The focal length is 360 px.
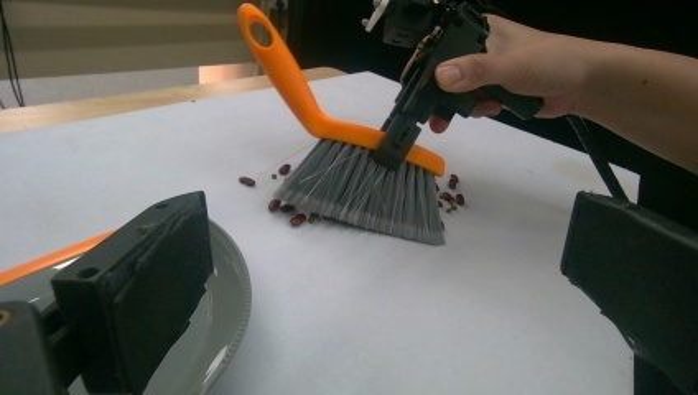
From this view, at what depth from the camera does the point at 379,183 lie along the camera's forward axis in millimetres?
288

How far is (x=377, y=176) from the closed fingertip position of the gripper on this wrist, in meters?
0.178

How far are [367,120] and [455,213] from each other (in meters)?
0.219

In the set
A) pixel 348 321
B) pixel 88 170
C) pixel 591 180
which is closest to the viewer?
pixel 348 321

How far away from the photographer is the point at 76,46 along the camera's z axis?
1.271 meters

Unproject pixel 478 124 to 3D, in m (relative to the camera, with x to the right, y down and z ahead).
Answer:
(0.213, -0.121, 0.587)

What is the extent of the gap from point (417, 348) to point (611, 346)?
0.139m

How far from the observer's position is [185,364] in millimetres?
175

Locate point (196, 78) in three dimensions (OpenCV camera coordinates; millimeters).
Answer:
(-712, -558, 1662)

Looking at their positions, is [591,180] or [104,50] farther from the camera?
[104,50]

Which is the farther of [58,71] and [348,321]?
[58,71]

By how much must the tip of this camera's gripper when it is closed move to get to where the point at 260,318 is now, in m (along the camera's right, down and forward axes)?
(-0.061, 0.069, 0.096)

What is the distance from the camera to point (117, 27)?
133.2 cm

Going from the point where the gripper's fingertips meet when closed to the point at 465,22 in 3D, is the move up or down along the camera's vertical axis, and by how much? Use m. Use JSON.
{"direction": "up", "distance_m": 0.128}

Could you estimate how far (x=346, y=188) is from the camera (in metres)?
0.285

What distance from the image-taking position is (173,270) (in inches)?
2.82

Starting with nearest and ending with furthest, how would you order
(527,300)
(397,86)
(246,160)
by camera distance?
(527,300) < (246,160) < (397,86)

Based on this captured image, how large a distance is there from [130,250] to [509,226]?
13.33 inches

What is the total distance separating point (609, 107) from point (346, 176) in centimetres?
22.5

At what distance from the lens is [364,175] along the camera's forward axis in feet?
0.943

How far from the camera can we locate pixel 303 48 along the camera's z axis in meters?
1.520

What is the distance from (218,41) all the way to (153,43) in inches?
11.37

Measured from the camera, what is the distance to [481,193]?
38.7cm

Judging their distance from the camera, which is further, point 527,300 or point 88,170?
point 88,170

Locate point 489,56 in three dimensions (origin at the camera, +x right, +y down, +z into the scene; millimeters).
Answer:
(103, -103, 260)

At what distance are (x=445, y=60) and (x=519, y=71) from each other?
58mm

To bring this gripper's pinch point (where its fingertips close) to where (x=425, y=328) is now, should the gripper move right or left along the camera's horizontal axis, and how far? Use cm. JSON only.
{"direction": "right", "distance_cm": 3.8}
